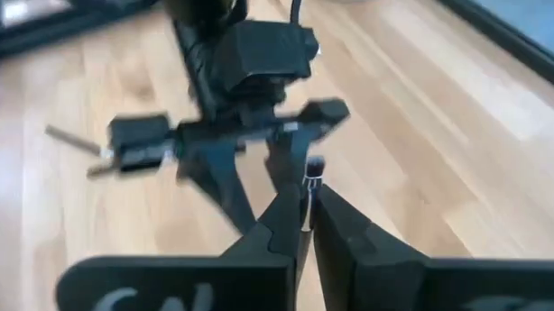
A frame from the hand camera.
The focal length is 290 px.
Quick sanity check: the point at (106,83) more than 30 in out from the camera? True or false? False
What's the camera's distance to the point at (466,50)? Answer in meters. The camera is 0.429 m from the point at (466,50).
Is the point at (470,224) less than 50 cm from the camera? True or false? True
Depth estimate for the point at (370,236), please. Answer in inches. Around 2.6 in.
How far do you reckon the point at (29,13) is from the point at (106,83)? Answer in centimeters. Approximately 26.7 cm.
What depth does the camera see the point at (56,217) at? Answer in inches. Its depth is about 13.2 in.
